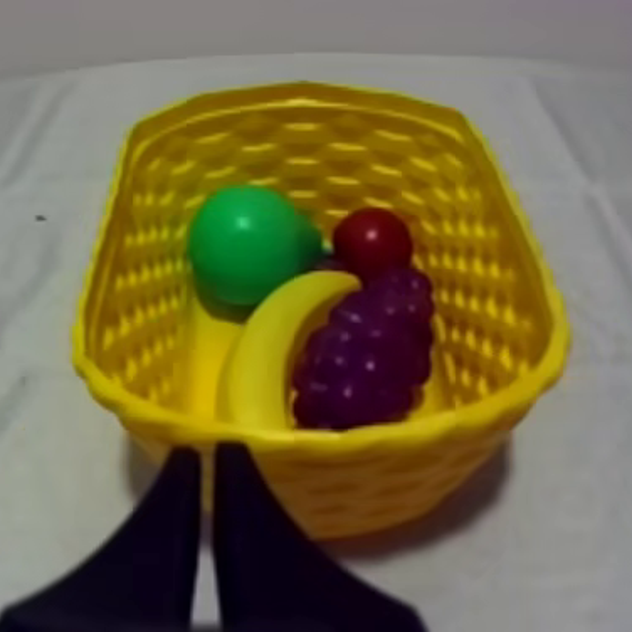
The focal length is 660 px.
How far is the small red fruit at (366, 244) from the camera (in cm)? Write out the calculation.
True size: about 4.3 cm
Edge pixels: (336, 256), (408, 228)
Apparent size = sqrt((408 - 336)^2 + (256 - 228)^2) = 77 px
Distance from the camera = focal length * true size / apparent size = 660 * 4.3 / 77 = 36.9 cm
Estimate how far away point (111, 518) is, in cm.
29.0
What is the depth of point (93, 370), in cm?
21.5
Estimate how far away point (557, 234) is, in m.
0.396
